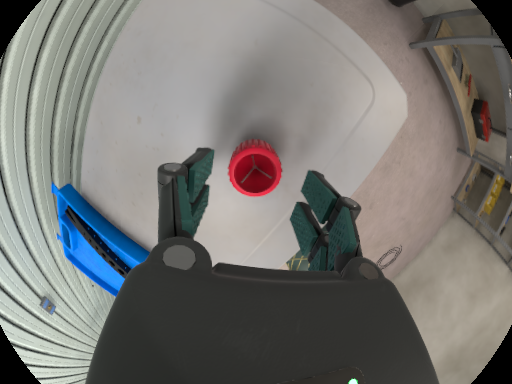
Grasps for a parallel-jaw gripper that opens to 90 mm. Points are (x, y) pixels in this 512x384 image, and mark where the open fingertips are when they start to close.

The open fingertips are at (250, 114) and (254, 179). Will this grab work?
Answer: No

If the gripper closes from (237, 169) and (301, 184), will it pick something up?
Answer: No

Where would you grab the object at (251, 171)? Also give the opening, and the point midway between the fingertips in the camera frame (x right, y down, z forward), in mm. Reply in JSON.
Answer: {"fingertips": [[220, 165], [286, 161]], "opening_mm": 75, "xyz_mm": [-3, -32, 191]}

